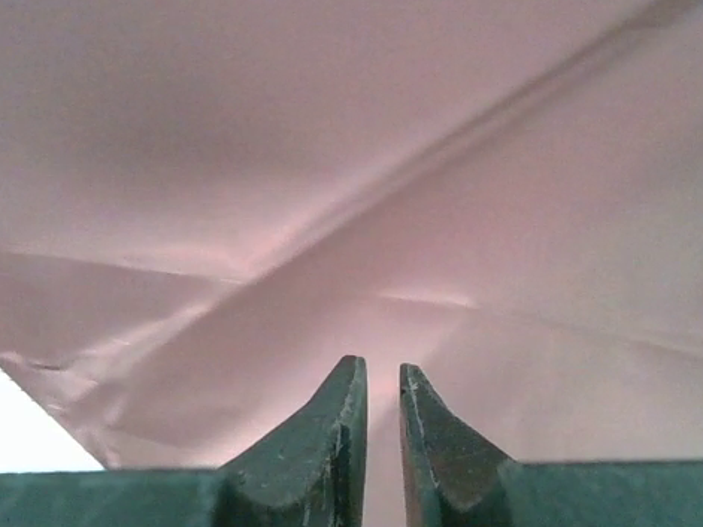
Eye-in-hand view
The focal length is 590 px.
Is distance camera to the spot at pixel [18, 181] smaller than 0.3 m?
yes
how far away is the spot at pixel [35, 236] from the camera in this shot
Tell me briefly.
Looks like 0.188 m.
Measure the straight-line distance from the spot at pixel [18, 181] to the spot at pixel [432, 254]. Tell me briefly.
About 0.147 m, straight-line.
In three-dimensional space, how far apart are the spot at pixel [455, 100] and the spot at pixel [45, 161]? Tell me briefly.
Close to 0.143 m.
